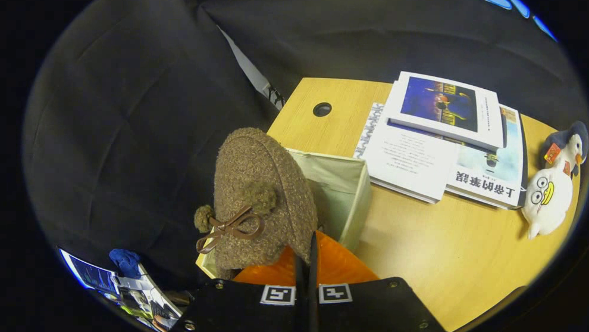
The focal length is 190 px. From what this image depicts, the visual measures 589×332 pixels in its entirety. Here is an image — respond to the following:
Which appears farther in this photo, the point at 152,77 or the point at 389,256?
the point at 152,77

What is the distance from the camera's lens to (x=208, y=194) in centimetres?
87.3

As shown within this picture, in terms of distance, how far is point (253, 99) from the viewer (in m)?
0.868

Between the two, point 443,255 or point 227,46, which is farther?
point 227,46

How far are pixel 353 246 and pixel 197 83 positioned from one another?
2.621ft

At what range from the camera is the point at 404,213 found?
12.93 inches

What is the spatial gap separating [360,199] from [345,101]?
386mm

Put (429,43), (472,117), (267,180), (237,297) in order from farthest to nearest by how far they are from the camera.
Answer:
(429,43)
(472,117)
(267,180)
(237,297)

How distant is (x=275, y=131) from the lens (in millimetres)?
583

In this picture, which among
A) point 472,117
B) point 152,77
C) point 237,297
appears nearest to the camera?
point 237,297

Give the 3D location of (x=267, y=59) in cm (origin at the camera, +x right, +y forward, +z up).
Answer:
(-11.9, 68.2, 49.5)

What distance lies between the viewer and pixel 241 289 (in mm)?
67

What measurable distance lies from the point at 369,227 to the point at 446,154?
0.218 m

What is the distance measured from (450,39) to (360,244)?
608mm

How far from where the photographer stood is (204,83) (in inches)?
26.30

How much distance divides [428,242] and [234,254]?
0.350 meters

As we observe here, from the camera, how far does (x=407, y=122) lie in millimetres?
310

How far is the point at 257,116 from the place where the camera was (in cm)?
93.1

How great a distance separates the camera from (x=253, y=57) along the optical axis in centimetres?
70.2

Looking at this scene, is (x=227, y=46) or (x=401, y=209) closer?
(x=401, y=209)

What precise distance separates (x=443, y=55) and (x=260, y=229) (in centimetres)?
60.5

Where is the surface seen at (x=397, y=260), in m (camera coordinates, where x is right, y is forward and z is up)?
(0.191, 0.293, -0.211)

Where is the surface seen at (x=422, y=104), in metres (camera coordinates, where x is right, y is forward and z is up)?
(0.248, 0.303, 0.136)
